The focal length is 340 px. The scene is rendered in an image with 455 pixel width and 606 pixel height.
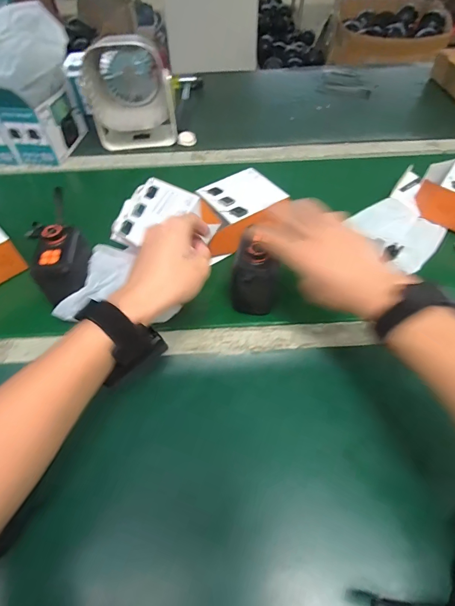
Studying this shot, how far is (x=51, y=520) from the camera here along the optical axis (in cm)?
33.5

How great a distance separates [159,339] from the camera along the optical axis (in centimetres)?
33.6

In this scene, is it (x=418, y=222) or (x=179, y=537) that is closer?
(x=179, y=537)

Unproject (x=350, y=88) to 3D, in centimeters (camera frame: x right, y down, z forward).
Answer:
(32.4, -56.8, 89.0)

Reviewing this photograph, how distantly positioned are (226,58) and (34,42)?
1.87 meters

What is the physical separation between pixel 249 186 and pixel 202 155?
22.9cm

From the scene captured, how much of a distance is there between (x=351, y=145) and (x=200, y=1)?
1.88 metres

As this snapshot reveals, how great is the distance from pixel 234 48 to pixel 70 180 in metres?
1.86

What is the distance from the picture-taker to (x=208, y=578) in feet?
1.18

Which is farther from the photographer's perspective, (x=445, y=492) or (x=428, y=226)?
(x=428, y=226)

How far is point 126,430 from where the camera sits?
37.9 centimetres

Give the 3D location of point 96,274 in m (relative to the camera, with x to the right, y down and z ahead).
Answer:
(-0.174, -0.038, 0.445)

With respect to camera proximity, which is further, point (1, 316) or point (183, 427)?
point (1, 316)

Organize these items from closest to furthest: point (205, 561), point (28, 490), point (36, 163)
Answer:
point (28, 490)
point (205, 561)
point (36, 163)

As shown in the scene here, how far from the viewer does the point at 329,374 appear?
41.3cm

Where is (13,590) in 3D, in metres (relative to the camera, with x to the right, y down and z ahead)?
(-0.195, 0.263, 0.307)

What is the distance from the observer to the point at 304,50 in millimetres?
2266

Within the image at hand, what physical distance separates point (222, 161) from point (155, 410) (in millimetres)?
535

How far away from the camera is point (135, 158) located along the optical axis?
0.71 meters

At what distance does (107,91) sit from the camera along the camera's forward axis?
0.72 metres

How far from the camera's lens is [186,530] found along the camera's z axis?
378mm

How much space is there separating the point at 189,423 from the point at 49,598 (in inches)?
7.97

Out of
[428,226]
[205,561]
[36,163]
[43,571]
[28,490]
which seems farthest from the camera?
[36,163]
